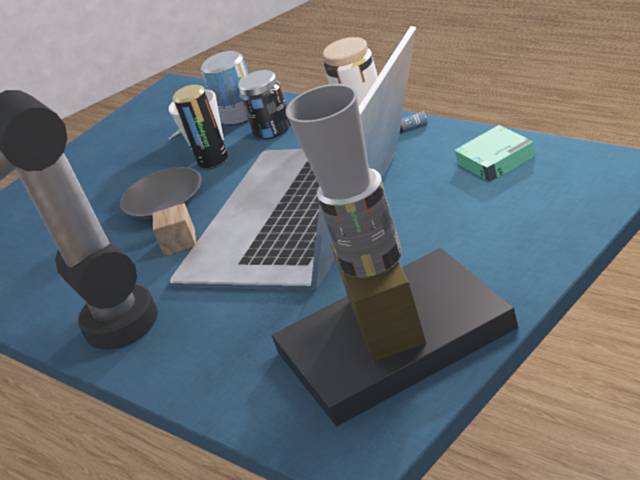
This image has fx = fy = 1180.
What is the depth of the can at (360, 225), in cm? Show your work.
Physical span ≈ 7.1 cm
Opposite edges: (331, 235), (391, 216)
Span in pixels = √((391 - 331)² + (235 - 216)²) = 63 px
Depth = focal length × physical span / span in pixels = 1180 × 7.1 / 63 = 133.0 cm
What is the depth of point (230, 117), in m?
2.040
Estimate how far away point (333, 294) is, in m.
1.561
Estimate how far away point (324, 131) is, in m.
1.237
